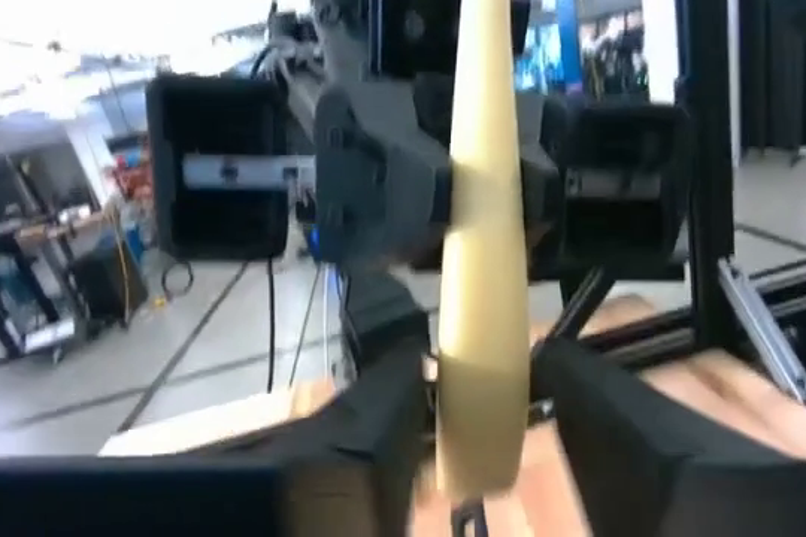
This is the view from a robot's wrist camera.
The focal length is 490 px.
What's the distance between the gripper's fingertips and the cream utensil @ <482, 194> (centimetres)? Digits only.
3.7
